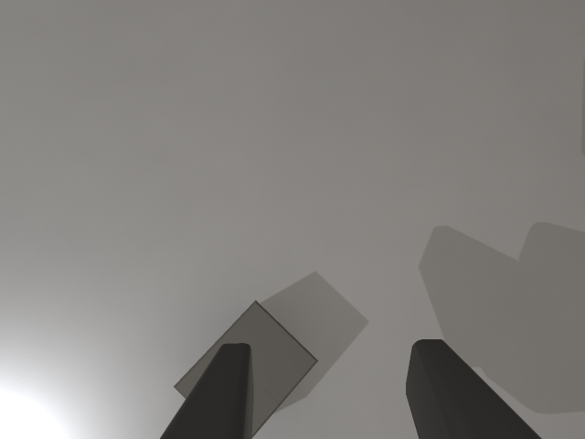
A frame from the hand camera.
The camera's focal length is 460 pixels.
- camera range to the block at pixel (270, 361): 16.1 cm.
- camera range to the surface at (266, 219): 21.5 cm.
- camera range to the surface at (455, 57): 25.3 cm.
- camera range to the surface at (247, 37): 23.9 cm.
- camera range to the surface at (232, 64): 23.4 cm.
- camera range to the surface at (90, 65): 22.3 cm.
